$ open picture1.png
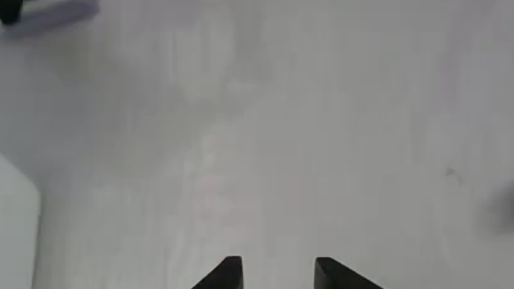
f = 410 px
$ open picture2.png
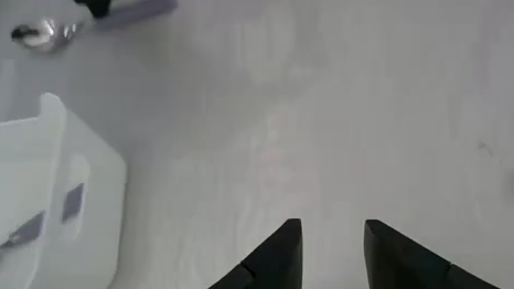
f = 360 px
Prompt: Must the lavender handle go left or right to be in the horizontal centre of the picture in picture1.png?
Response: right

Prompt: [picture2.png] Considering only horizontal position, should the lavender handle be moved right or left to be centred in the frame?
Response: right

